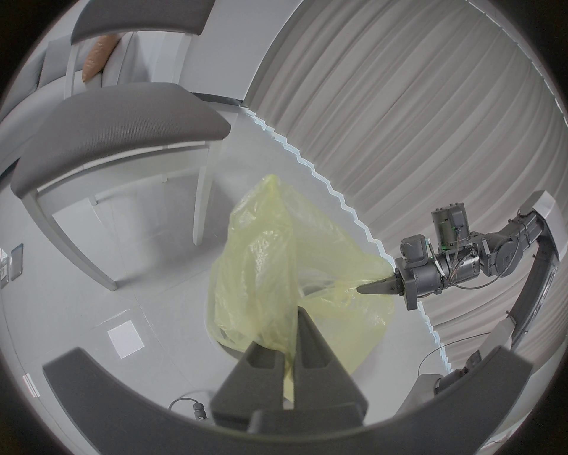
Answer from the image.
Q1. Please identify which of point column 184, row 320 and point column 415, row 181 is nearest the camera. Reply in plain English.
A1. Point column 184, row 320 is in front.

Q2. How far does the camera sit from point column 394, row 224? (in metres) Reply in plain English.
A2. I'd say 1.09 m.

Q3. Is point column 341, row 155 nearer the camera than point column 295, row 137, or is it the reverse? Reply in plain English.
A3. Should be point column 341, row 155.

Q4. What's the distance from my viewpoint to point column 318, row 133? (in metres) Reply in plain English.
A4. Around 1.25 m.

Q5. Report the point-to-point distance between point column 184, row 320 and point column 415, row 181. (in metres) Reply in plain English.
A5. Approximately 1.51 m.

